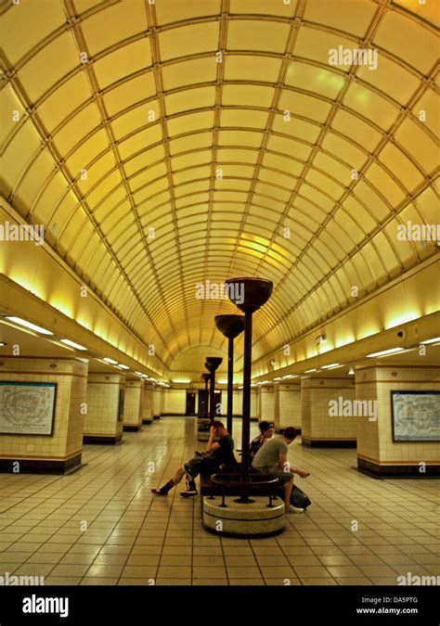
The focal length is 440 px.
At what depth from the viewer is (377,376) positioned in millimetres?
13117

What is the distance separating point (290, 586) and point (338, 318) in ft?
38.1

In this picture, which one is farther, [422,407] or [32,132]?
[422,407]

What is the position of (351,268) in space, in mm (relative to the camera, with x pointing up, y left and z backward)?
(1436, -4232, -14195)

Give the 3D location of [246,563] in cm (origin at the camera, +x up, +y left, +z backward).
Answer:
(-325, -34, -571)

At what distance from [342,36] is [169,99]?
370 cm

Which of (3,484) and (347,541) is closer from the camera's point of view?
(347,541)

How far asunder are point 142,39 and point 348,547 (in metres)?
8.93

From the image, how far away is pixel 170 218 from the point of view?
15.4 m

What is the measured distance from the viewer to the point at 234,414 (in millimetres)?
51125

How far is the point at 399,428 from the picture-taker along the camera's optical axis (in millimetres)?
12867

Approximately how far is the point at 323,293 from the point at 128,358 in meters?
8.52

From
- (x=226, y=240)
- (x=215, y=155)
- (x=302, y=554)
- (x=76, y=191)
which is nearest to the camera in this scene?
(x=302, y=554)

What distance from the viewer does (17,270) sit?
295 inches

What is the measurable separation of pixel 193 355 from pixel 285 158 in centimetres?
4124

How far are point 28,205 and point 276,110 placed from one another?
5.94m

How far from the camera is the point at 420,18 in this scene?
689cm

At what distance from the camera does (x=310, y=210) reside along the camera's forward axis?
14.2 metres

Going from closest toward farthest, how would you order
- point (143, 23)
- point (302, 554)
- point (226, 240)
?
point (302, 554)
point (143, 23)
point (226, 240)

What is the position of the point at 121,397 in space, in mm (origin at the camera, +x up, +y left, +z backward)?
(-3993, 4674, -20828)

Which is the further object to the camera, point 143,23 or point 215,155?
point 215,155

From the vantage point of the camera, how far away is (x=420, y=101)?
816 centimetres

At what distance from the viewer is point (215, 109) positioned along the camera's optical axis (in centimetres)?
1022
